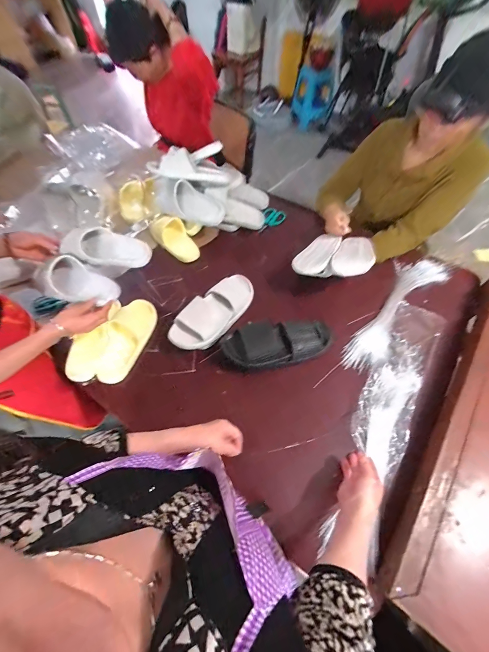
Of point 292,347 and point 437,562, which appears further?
point 292,347

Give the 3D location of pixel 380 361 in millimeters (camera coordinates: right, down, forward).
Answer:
(359, 95, 729)

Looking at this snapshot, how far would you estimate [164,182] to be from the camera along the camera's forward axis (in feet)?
3.224

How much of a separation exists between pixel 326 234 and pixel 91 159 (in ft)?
2.905

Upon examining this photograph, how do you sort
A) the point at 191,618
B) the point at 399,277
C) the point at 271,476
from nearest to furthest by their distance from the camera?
1. the point at 191,618
2. the point at 271,476
3. the point at 399,277

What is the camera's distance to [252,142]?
1565 millimetres

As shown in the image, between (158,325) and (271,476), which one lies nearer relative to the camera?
(271,476)

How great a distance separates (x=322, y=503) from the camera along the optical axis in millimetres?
583

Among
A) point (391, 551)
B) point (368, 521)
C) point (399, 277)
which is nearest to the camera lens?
point (368, 521)

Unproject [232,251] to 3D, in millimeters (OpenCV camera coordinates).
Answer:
(-42, -267, 986)

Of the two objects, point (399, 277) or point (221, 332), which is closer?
point (221, 332)

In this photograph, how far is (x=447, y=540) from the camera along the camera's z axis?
19.05 inches

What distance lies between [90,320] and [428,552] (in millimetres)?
800

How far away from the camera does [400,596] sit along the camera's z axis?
447 millimetres

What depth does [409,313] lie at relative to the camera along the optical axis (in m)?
0.780

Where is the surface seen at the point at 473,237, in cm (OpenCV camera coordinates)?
(174.6, -67.4, 210.2)

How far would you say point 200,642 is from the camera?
150 mm

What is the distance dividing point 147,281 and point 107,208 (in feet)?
1.176

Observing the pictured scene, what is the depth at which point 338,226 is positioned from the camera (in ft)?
2.885

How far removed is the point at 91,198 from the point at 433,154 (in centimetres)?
113.6

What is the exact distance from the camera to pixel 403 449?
61.9 cm

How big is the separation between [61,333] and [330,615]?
65.9 cm

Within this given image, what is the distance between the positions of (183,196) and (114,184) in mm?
410
